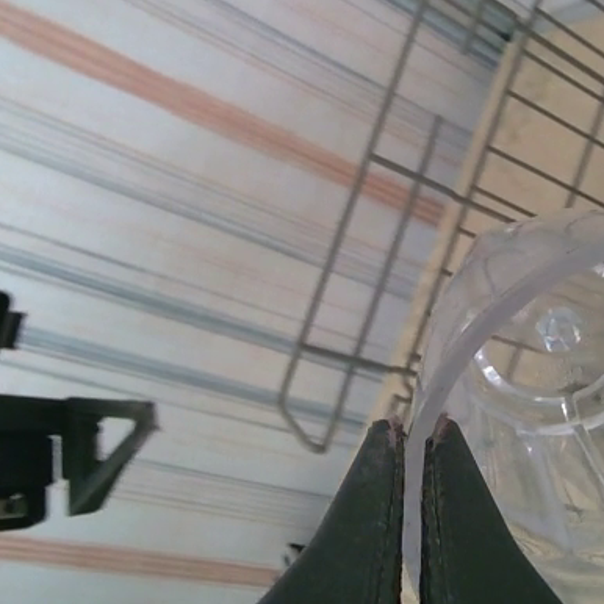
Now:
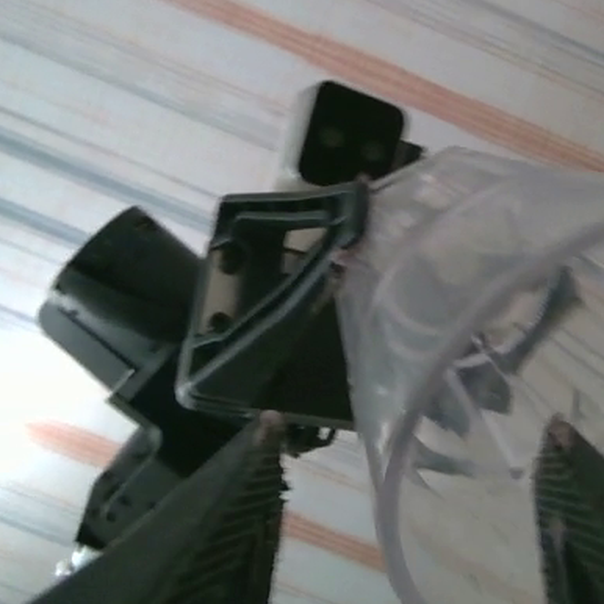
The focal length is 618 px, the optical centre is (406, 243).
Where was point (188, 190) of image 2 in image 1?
out of view
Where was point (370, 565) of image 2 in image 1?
[87, 566]
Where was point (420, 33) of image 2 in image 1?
[120, 9]
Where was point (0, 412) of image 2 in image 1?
out of view
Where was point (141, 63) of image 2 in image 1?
out of view
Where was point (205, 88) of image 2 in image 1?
out of view
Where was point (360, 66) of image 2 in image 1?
[50, 38]
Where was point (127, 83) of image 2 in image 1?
out of view
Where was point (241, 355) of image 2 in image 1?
out of view
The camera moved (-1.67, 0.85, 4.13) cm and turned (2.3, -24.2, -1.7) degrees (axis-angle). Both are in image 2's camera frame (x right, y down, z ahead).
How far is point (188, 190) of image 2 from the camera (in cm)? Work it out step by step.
In image 1: out of view, so can't triangulate
Depth by eye ≈ 69.2 cm
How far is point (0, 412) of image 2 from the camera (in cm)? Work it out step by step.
In image 1: out of view, so can't triangulate
Depth by eye ≈ 70.8 cm
